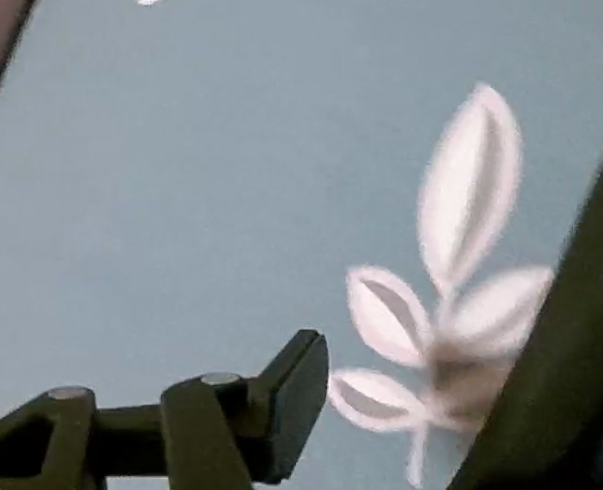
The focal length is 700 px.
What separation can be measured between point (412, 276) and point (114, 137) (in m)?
0.23

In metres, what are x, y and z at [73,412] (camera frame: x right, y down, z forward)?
(-0.036, 0.026, 0.101)

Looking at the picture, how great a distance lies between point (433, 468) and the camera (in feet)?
0.63

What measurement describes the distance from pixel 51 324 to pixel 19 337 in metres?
0.04

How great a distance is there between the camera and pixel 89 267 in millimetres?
361

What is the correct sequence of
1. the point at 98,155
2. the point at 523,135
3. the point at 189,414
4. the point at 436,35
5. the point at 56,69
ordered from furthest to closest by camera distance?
1. the point at 56,69
2. the point at 98,155
3. the point at 436,35
4. the point at 523,135
5. the point at 189,414

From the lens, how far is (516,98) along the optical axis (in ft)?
0.70

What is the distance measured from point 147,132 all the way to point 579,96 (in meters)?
0.24

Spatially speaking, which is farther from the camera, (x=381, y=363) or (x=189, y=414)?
(x=381, y=363)

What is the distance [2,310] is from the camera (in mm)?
426

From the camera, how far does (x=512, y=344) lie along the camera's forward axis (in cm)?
18.8

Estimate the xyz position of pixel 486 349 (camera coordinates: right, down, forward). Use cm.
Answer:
(5.2, 3.1, 19.3)

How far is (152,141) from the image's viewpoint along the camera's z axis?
358mm

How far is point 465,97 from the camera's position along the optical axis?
22.7 centimetres

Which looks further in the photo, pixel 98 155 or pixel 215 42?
pixel 98 155

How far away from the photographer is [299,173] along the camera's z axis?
27.1cm

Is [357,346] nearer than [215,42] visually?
Yes

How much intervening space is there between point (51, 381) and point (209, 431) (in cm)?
29.0

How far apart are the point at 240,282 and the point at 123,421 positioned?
0.17 metres

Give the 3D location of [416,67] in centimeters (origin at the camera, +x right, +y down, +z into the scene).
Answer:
(4.1, -6.5, 24.7)

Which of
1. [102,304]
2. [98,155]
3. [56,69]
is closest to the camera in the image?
[102,304]

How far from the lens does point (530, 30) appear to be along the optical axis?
21.8cm

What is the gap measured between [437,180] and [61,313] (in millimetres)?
235
